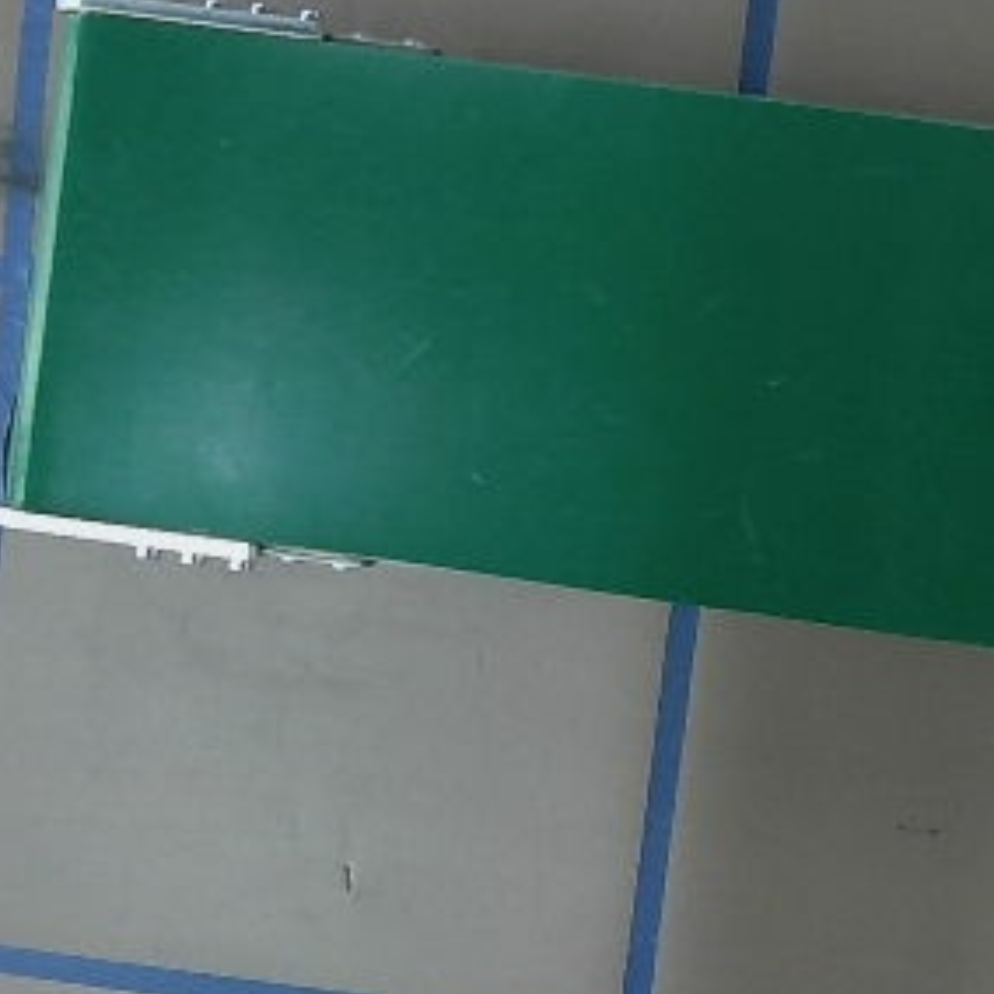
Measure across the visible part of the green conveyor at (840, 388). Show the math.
Physical size ≈ 14.6 cm
Opposite edges: (810, 618), (876, 118)
Size in pixels = sqrt((876 - 810)^2 + (618 - 118)^2) = 504 px
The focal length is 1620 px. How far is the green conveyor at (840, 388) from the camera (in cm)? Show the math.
Distance = focal length * physical size / size in pixels = 1620 * 14.6 / 504 = 46.9 cm
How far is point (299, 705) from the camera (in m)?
0.552
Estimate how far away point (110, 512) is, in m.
0.482
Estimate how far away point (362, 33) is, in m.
0.543
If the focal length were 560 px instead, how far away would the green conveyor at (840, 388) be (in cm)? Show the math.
Distance = focal length * physical size / size in pixels = 560 * 14.6 / 504 = 16.2 cm
